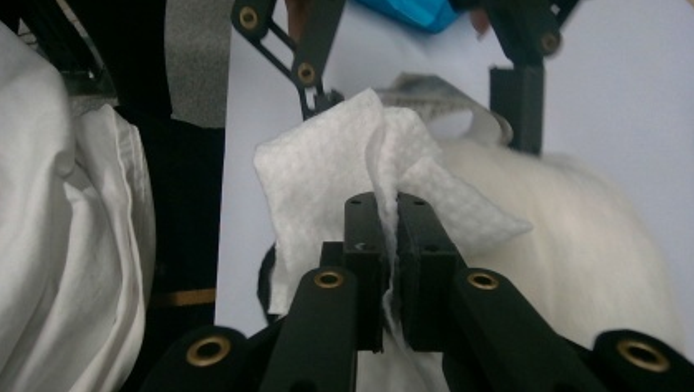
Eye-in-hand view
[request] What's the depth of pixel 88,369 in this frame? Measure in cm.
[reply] 23
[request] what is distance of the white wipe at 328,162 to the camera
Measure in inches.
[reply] 4
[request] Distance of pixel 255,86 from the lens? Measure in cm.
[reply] 30
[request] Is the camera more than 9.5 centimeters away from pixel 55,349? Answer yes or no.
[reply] yes
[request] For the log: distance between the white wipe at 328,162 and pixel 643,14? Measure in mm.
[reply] 473
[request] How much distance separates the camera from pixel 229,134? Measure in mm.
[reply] 268
